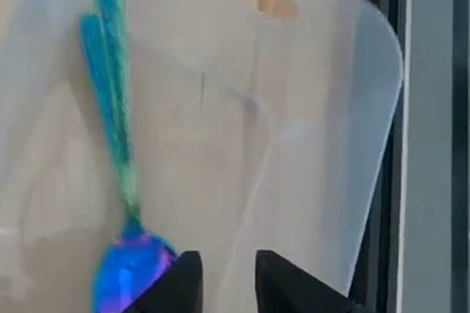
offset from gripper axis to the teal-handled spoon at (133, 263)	left 0.036 metres / down 0.037 metres
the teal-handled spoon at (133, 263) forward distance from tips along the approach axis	0.065 metres
